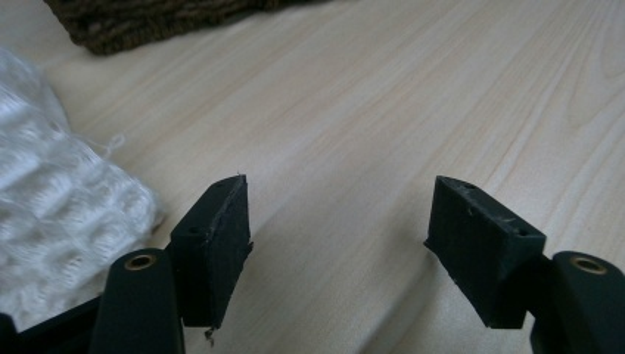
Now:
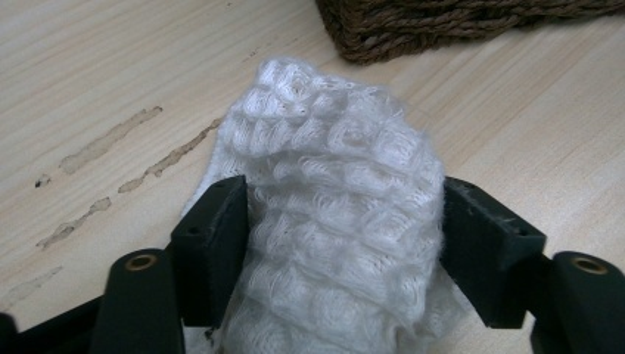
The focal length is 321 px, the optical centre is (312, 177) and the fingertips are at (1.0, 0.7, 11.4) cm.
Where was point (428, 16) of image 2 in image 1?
out of view
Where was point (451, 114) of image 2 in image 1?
[186, 86]
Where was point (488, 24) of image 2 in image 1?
[209, 4]
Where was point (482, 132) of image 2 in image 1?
[213, 97]
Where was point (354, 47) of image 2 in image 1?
[78, 35]
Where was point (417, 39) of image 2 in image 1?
[147, 23]
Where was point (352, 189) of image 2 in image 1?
out of view
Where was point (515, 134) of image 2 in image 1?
[244, 96]
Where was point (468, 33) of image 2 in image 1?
[195, 14]
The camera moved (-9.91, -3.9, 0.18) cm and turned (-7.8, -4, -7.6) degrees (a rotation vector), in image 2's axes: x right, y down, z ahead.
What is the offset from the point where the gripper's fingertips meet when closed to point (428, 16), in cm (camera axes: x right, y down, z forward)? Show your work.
Match in image 1: out of view, so can't triangulate
Estimated depth: about 12.6 cm
Right of the camera = (x - centre x) * depth / focal length = (428 - 312) * 12.6 / 321 = 4.6 cm
Down from the camera = (y - centre y) * depth / focal length = (16 - 177) * 12.6 / 321 = -6.3 cm
Offset = (right, down, depth) - fingertips = (4.6, -6.3, 12.6) - (1.0, 0.7, 11.4) = (3.6, -7.0, 1.2) cm
Between the fingers? no
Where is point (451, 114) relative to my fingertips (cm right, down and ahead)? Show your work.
Match in image 1: (186, 86)
Lens distortion: small
Corrected for the turn = (186, 86) rotated by (7.8, 4, 7.6) degrees = (222, 24)
Disparity in x = 222 - 451 = -229 px
Pixels from centre = 222 - 312 = -90 px
Depth = (focal length * move right - pixels from centre * move ahead) / disparity = (321 * (-9.91) - (-90) * 0.18) / (-229) = (-3181.11 - (-16.2)) / (-229) = -3164.91 / (-229) = 13.8 cm
Right of the camera = (x - centre x) * depth / focal length = (451 - 312) * 13.8 / 321 = 6.0 cm
Down from the camera = (y - centre y) * depth / focal length = (114 - 177) * 13.8 / 321 = -2.7 cm
Offset = (right, down, depth) - fingertips = (6.0, -2.7, 13.8) - (1.0, 0.7, 11.4) = (5.0, -3.4, 2.4) cm
Between the fingers? no
